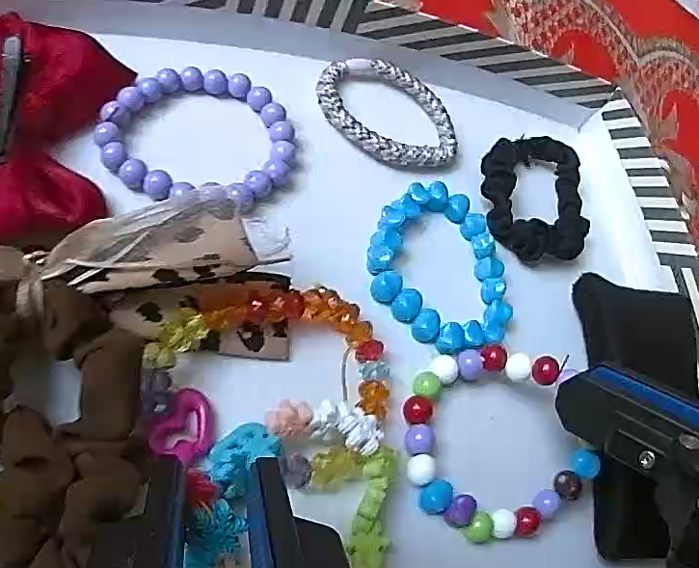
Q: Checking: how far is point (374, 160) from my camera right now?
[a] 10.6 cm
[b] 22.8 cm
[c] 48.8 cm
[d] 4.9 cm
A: b
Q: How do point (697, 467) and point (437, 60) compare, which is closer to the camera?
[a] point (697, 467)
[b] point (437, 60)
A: a
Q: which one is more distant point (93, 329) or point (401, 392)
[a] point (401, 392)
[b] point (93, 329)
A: a
